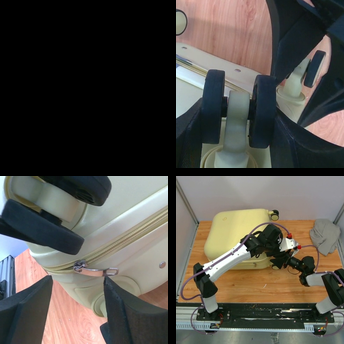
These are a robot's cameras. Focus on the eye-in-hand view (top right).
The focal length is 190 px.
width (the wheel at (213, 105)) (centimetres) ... 1.3
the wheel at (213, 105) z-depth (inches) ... 4.6
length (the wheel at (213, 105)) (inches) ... 2.0
